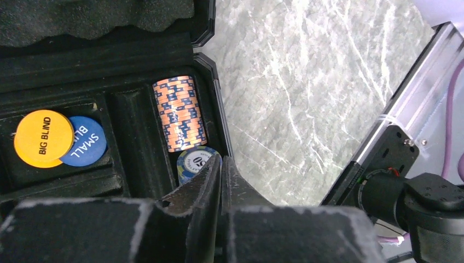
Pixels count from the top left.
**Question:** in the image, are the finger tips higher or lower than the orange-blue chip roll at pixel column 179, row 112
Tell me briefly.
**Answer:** The finger tips are lower in the image.

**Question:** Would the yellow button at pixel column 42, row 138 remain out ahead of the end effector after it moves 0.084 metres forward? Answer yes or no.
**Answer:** no

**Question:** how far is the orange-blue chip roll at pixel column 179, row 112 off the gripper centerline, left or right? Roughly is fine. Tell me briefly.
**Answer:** Best guess: 0.04 metres left.

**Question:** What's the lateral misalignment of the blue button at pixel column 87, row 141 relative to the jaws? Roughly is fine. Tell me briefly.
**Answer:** Roughly 0.13 metres left.

